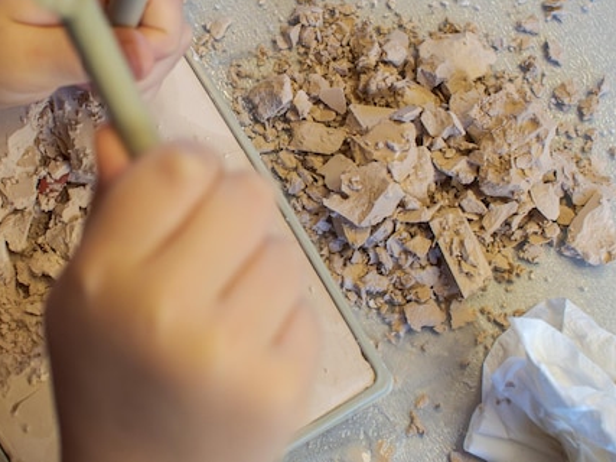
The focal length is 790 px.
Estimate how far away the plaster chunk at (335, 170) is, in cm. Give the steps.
Endpoints: (346, 157), (327, 188)
Actual size: about 2.7 cm
Size in the image = sqrt((346 - 327)^2 + (188 - 157)^2) = 36 px
Distance from the camera = focal length * actual size / size in the image = 790 * 2.7 / 36 = 59.2 cm
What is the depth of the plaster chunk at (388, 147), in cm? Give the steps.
Endpoints: (350, 146), (417, 146)
Actual size: about 4.8 cm
Size in the image = 417 - 350 = 67 px
Distance from the camera = focal length * actual size / size in the image = 790 * 4.8 / 67 = 56.6 cm
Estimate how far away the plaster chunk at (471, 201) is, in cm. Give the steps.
Endpoints: (462, 194), (482, 215)
Actual size: about 2.2 cm
Size in the image = sqrt((482 - 462)^2 + (215 - 194)^2) = 29 px
Distance from the camera = focal length * actual size / size in the image = 790 * 2.2 / 29 = 59.9 cm
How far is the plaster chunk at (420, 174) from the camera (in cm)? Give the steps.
Endpoints: (428, 150), (407, 196)
Actual size: about 3.7 cm
Size in the image = sqrt((428 - 407)^2 + (196 - 150)^2) = 51 px
Distance from the camera = focal length * actual size / size in the image = 790 * 3.7 / 51 = 57.3 cm
